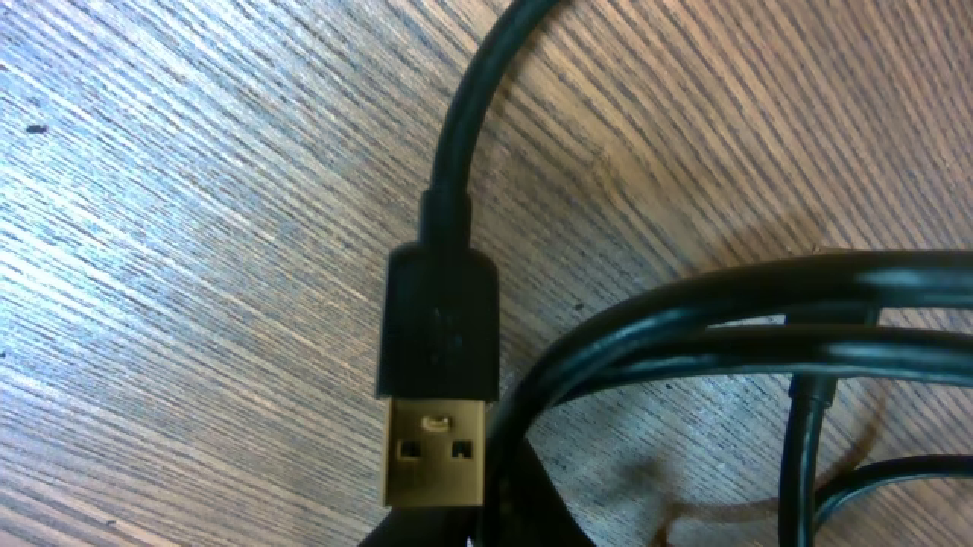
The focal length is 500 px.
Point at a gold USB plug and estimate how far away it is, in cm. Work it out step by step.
Location: (434, 426)
Edges: (432, 506), (435, 399)
Apparent size = √((435 - 432)² + (506 - 399)²) = 107 px
Real size ≈ 1.3 cm
Distance from the camera = focal length × real size / apparent size = 500 × 1.3 / 107 = 6.1 cm
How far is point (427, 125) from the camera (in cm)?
8.8
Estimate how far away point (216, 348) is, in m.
0.098
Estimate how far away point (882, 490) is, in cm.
14.4
